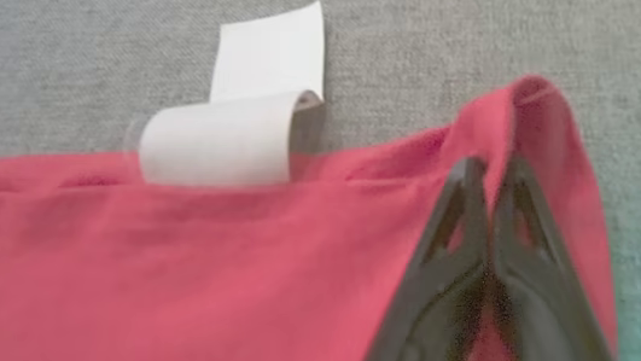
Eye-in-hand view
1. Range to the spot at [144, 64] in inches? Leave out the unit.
6.1
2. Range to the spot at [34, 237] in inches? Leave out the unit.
5.1
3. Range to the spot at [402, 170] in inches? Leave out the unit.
4.4
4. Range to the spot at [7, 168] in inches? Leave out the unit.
5.6
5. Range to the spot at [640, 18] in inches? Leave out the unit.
4.8
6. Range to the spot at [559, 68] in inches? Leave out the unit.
4.7
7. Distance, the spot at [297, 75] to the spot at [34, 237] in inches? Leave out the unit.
2.3
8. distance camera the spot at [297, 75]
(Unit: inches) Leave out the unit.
5.4
